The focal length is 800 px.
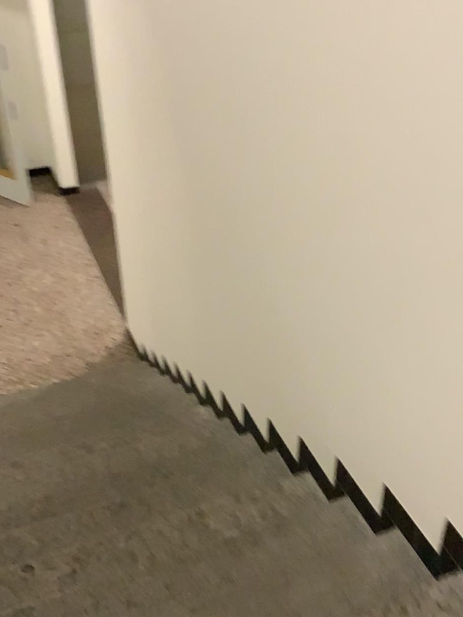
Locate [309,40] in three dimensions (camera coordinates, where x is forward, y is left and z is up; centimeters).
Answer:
(229, -22, 75)

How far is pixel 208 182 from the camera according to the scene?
11.1ft

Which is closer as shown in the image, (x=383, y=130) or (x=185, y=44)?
(x=383, y=130)

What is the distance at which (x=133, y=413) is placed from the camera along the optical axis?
14.4ft

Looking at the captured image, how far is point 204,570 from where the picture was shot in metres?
2.46

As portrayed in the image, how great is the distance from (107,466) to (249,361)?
846mm

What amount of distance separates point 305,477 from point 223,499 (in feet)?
1.07

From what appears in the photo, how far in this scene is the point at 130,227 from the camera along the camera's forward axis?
5.05 meters

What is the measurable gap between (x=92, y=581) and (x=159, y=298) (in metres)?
2.36

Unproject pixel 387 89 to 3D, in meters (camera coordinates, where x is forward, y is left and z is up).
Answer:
(1.96, -0.38, 0.53)

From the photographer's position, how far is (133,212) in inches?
191

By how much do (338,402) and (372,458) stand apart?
24 centimetres

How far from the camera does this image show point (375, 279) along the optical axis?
222cm

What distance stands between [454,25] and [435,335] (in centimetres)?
72

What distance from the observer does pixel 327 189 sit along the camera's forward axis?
238cm

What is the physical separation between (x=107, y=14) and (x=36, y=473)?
243cm

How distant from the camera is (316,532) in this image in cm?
259

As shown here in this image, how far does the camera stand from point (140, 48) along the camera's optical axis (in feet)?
12.8

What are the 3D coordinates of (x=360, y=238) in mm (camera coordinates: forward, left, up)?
(2249, -366, 197)
